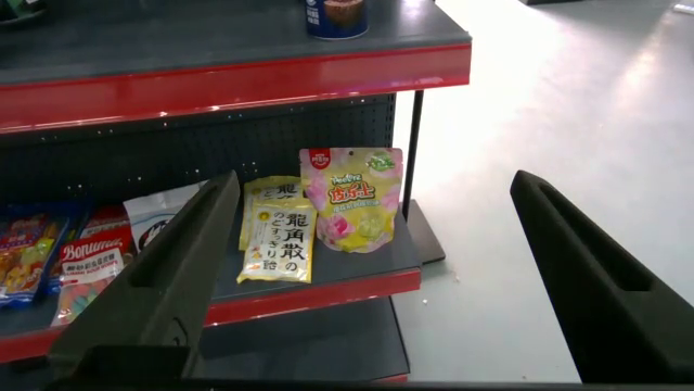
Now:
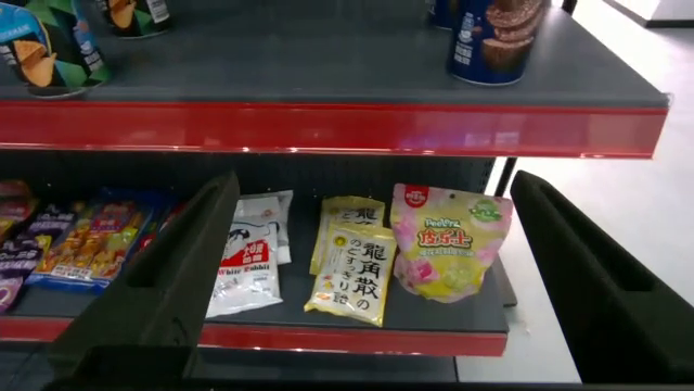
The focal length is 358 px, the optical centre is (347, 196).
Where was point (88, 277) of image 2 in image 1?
[2, 294]
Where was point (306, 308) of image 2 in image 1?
[239, 280]
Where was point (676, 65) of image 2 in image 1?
[551, 35]
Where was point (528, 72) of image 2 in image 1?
[371, 27]
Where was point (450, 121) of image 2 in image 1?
[309, 70]
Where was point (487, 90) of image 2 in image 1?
[336, 43]
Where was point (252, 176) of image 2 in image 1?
[170, 170]
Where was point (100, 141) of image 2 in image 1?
out of view
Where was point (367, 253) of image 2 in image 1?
[290, 222]
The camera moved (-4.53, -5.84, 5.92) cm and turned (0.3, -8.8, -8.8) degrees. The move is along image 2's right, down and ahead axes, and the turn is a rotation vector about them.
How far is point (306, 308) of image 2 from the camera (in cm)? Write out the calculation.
Same point in image 1: (239, 280)
Lens distortion: small
Without the rotation = (239, 280) rotated by (-0.3, 8.8, 8.8) degrees = (285, 266)
Shift in y = 266 − 308 = -42 px
Pixels from centre = 266 − 196 = 70 px
Depth = (focal length × move down − pixels from centre × move ahead) / shift = (358 × (-5.84) − 70 × 5.92) / (-42) = (-2090.72 − 414.4) / (-42) = -2505.12 / (-42) = 59.6 cm
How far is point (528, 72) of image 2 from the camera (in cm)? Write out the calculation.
Same point in image 1: (371, 27)
Lens distortion: small
Without the rotation = (371, 27) rotated by (-0.3, 8.8, 8.8) degrees = (453, 35)
Shift in x = 453 − 528 = -75 px
Pixels from centre = 453 − 347 = 106 px
Depth = (focal length × move right − pixels from centre × move ahead) / shift = (358 × (-4.53) − 106 × 5.92) / (-75) = (-1621.74 − 627.52) / (-75) = -2249.26 / (-75) = 30.0 cm
